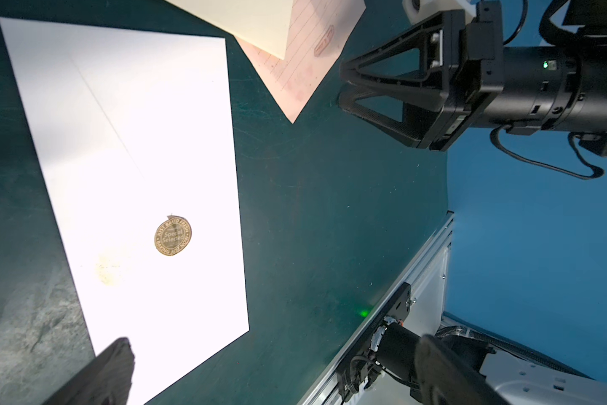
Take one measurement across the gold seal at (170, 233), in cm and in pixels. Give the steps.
Actual size ≈ 2.2 cm
Edges: (161, 224), (184, 247)
Apparent size = sqrt((184 - 161)^2 + (247 - 224)^2) = 33 px
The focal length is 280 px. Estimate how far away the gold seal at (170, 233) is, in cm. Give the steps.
Depth = focal length * actual size / apparent size = 280 * 2.2 / 33 = 18.7 cm
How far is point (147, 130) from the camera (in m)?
0.16
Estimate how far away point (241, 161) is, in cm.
21.0
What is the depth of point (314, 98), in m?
0.25
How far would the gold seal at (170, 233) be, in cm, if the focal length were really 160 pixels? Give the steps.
Depth = focal length * actual size / apparent size = 160 * 2.2 / 33 = 10.7 cm
